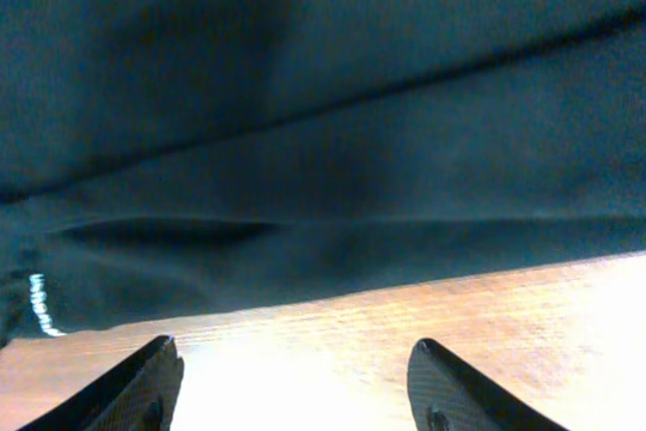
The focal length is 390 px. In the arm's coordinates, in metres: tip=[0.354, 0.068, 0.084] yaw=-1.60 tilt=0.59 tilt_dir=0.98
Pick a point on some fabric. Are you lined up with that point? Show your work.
Fabric: at (218, 156)
Going straight down, the gripper lands at: (393, 272)
Offset right in the image ≈ -0.099 m
Offset up in the image ≈ 0.050 m
Image right, in the arm's axes = (cos(yaw), sin(yaw)) = (cos(-1.60), sin(-1.60)) = (-0.029, -1.000)
Image up, in the arm's axes = (-sin(yaw), cos(yaw)) = (1.000, -0.029)
Move = offset right * image right + offset up * image up = -0.099 * (-0.029, -1.000) + 0.050 * (1.000, -0.029) = (0.053, 0.098) m
New position = tip + move = (0.354, 0.068) + (0.053, 0.098) = (0.407, 0.166) m
Length of the move = sqrt(0.053^2 + 0.098^2) = 0.111 m
Lined up (within 0.02 m)? 0.111 >= 0.02, so no
